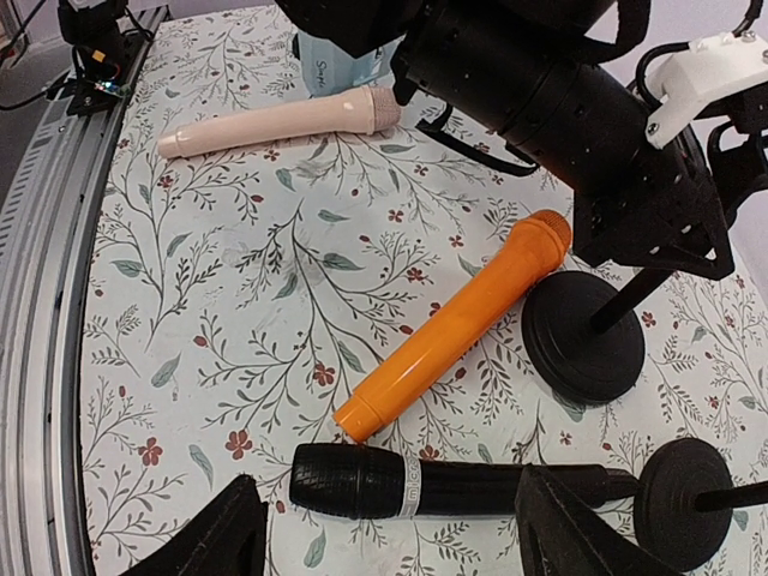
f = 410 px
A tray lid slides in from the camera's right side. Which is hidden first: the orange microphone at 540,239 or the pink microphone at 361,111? the orange microphone
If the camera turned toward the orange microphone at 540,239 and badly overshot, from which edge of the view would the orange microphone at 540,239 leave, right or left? left
